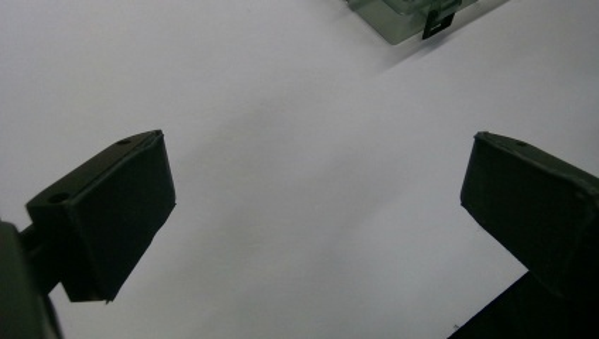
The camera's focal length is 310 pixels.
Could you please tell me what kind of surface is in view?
A plain, smooth white surface.
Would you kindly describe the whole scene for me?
Two dark gripper fingers reach in from the left and right over a mostly empty white surface. Part of a clear, greyish plastic container with a black piece on its side is visible at the top edge. Something black and straight-edged shows in the bottom right corner.
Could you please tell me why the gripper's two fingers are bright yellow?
They aren't yellow; they're black.
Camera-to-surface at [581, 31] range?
24.9 cm
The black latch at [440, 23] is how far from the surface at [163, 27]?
22.7 cm
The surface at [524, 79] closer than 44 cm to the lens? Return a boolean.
true
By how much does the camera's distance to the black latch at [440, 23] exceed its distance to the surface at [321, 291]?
6.3 cm
